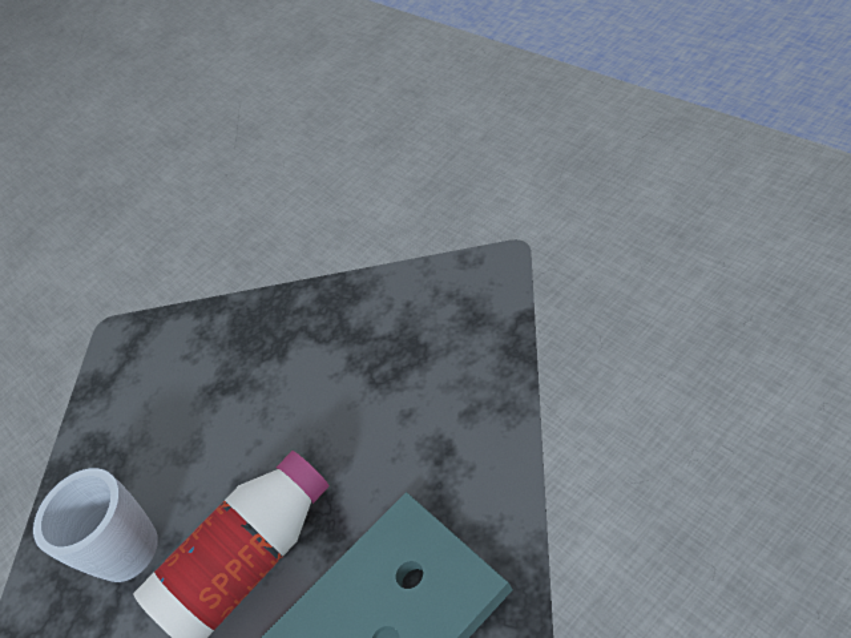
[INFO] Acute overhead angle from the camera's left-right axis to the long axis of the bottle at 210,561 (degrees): 46
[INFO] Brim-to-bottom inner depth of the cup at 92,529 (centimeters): 5
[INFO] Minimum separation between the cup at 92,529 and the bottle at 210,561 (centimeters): 3
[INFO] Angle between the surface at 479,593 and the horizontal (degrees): 0
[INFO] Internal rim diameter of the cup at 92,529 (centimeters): 4
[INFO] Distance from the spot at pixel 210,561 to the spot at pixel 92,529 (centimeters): 12
